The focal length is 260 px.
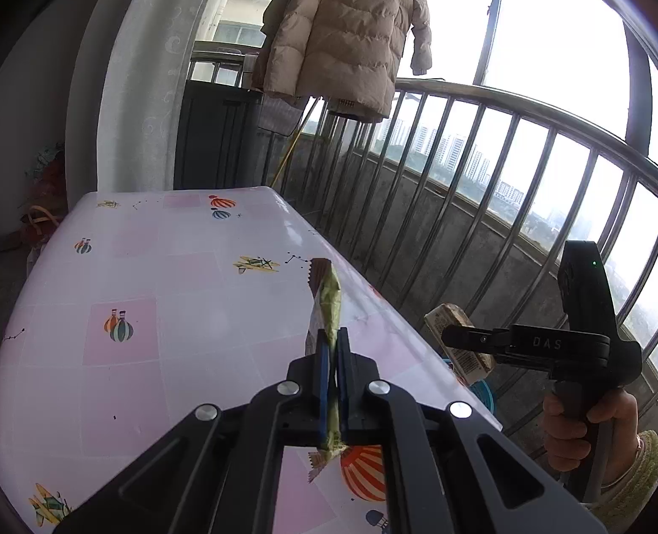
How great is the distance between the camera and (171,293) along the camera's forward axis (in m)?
0.278

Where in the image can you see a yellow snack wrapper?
(328, 304)

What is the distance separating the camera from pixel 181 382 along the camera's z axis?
19.1 cm

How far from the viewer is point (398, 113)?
3.348 feet

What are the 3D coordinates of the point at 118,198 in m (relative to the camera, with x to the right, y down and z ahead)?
(-0.487, -0.165, 0.443)

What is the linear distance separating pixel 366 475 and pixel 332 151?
1651 millimetres

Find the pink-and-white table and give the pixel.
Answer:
[158,329]

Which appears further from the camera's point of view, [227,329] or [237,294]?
[237,294]

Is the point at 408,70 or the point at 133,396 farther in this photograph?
the point at 408,70

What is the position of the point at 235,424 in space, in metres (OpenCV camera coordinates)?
(-0.027, 0.044, 0.060)

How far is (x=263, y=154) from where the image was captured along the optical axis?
1495 millimetres

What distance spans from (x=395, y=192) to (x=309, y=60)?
0.683 m

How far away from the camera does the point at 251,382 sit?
216 mm

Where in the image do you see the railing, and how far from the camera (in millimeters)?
(497, 168), 663 millimeters

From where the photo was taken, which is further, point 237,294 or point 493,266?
point 493,266

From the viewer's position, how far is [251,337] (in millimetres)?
263

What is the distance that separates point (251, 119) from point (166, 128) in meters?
0.334

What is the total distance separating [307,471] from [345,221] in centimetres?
137.6

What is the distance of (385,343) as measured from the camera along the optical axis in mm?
306

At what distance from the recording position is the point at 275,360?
247mm
